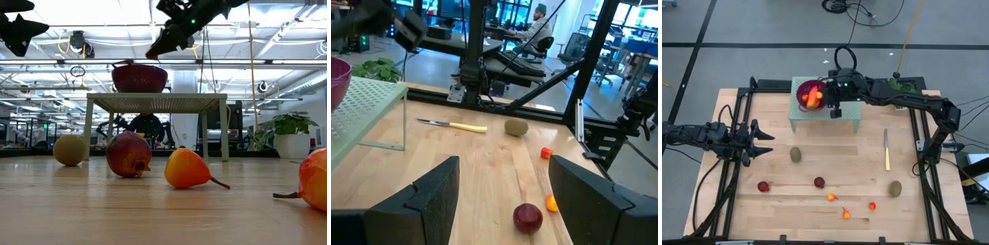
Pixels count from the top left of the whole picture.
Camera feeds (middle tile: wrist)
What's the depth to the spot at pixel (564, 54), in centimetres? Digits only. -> 499.7
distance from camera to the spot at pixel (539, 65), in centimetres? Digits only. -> 142.0
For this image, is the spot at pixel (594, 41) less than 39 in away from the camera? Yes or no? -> Yes
